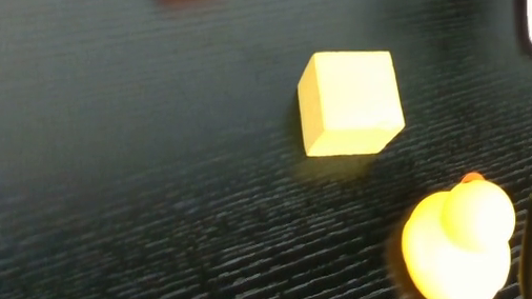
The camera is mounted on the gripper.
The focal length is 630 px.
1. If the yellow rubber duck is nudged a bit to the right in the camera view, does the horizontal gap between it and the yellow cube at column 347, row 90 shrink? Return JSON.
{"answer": "no"}
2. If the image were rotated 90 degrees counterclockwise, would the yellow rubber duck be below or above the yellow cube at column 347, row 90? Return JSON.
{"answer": "above"}
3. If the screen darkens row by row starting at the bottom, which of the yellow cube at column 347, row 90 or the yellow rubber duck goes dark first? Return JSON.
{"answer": "the yellow rubber duck"}
